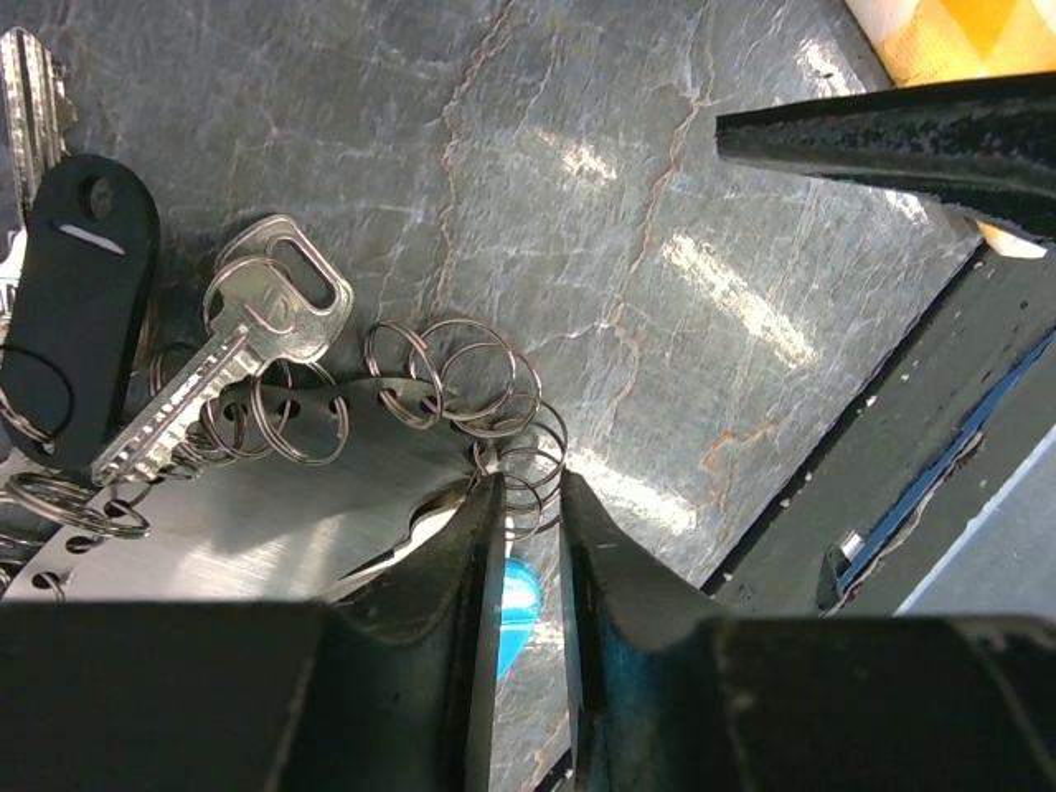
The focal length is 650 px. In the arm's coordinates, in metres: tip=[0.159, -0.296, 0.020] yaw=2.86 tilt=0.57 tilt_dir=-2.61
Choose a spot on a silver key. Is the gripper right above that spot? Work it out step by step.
Silver key: pixel (266, 322)
Where the gripper would land: (511, 453)
Gap right in the picture ≈ -0.049 m
Gap up in the picture ≈ 0.046 m
Picture right, in the arm's axes = (cos(yaw), sin(yaw)) = (cos(2.86), sin(2.86)) = (-0.961, 0.278)
Picture up, in the arm's axes = (-sin(yaw), cos(yaw)) = (-0.278, -0.961)
Move = gap right × picture right + gap up × picture up = -0.049 × (-0.961, 0.278) + 0.046 × (-0.278, -0.961) = (0.034, -0.058) m
Goal = tip + move = (0.159, -0.296) + (0.034, -0.058) = (0.193, -0.354) m
Length of the move = √(0.034² + (-0.058)²) = 0.067 m
Lined up (within 0.02 m)? 0.067 ≥ 0.02, so no
